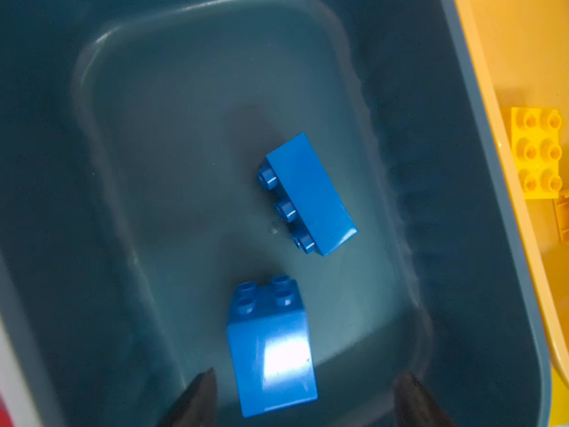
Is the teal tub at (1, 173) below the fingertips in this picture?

no

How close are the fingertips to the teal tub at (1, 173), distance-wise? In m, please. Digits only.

0.107

